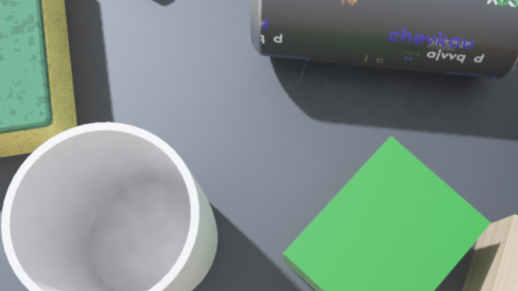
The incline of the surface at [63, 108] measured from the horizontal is 90°.
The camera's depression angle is 75°.
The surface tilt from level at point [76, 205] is 88°.
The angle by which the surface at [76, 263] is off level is 87°.
